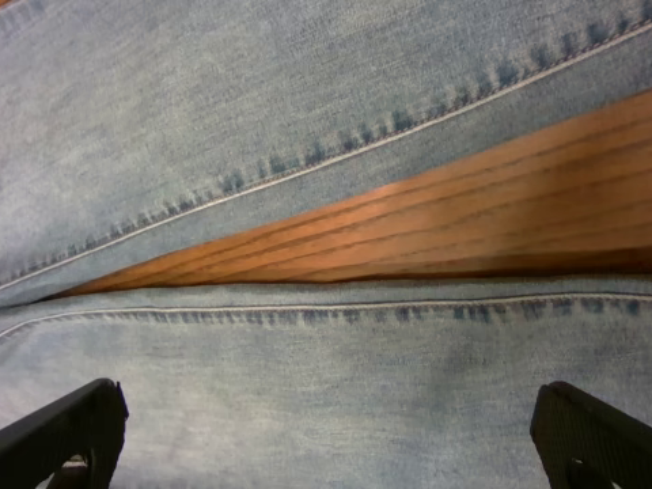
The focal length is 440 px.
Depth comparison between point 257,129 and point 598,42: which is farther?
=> point 257,129
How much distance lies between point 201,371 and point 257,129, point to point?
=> 16.8 cm
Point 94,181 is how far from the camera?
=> 28.9 cm
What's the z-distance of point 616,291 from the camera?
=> 18.5 cm
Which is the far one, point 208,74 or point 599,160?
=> point 208,74
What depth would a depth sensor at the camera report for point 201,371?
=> 29.9 cm
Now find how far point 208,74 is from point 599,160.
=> 19.1 cm
